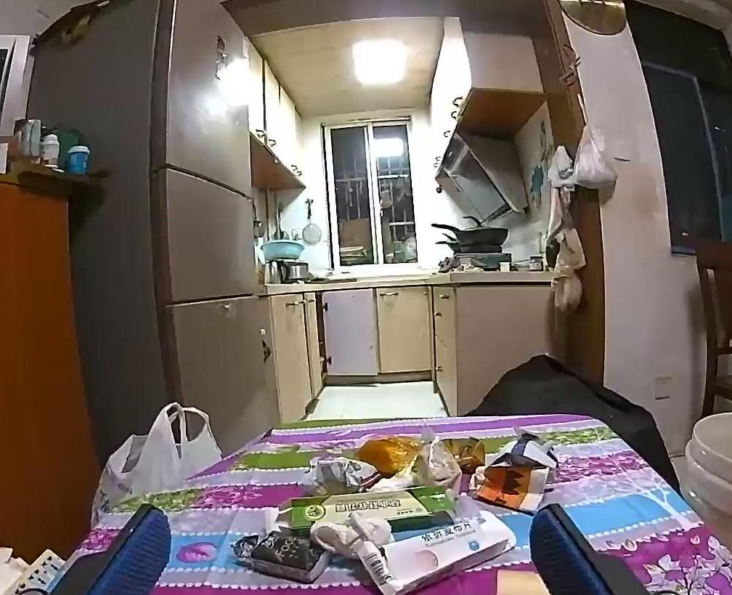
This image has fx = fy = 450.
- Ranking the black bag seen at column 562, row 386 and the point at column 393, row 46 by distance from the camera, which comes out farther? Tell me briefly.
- The farther one is the point at column 393, row 46.
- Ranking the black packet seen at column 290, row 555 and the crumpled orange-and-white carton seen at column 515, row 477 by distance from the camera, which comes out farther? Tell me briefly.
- The farther one is the crumpled orange-and-white carton.
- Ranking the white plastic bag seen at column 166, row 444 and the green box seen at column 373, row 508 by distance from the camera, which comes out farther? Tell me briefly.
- The farther one is the white plastic bag.
